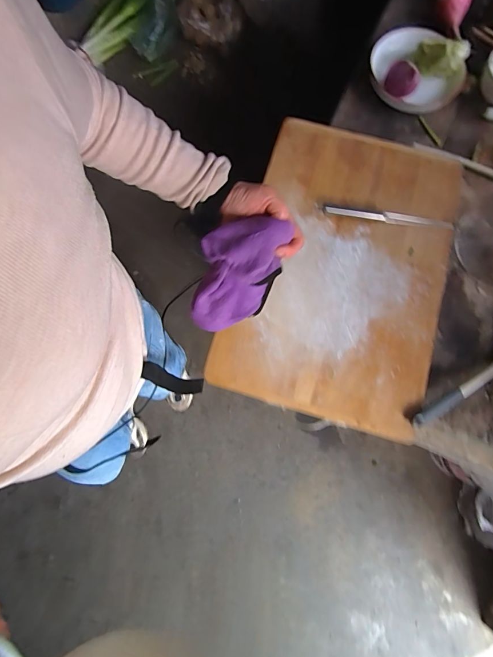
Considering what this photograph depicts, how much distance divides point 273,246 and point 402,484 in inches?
46.25

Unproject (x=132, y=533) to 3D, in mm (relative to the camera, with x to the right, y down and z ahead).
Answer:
(-396, 710, 1199)

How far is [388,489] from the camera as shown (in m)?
1.238

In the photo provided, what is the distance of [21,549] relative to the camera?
1119 millimetres

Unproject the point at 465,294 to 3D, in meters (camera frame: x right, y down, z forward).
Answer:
(0.425, -0.068, 0.672)

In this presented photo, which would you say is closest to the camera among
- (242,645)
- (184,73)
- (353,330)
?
(353,330)

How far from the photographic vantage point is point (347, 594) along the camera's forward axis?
1.164 m

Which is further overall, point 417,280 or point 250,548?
point 250,548

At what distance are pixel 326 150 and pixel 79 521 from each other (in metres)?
1.362

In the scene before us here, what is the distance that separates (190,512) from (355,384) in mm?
910

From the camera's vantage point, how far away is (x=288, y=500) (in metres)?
1.215

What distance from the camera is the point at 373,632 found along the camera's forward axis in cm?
114.1

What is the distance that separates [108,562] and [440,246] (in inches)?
53.10

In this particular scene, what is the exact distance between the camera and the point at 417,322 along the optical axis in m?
0.641

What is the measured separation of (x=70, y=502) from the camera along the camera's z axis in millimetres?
1195

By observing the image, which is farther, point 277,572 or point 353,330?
point 277,572

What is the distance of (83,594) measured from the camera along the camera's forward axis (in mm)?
1101

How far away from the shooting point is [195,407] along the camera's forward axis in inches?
50.31

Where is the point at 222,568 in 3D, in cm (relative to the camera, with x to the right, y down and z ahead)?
(-8.0, 80.8, 117.2)

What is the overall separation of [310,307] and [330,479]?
2.843 feet

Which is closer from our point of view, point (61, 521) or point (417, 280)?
point (417, 280)

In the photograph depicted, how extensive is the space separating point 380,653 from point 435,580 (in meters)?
0.287

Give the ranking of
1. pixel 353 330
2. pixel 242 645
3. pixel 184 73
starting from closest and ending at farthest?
pixel 353 330
pixel 242 645
pixel 184 73
